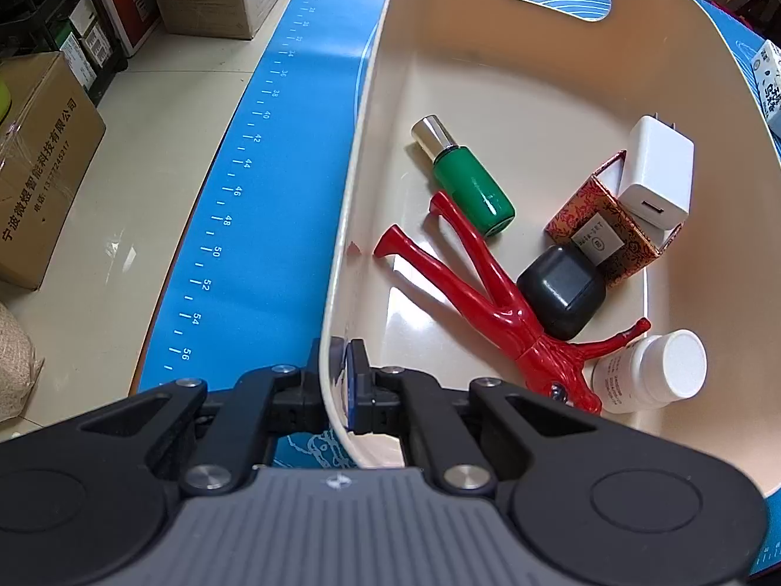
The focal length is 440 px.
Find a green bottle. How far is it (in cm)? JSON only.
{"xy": [469, 181], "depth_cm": 22.6}
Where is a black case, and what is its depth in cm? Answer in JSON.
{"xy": [563, 293], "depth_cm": 20.0}
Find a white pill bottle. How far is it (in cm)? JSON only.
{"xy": [652, 372], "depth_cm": 14.8}
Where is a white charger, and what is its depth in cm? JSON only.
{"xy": [658, 175], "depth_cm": 16.4}
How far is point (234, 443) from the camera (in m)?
0.07
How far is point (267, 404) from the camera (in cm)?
8.3
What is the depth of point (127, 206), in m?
0.75
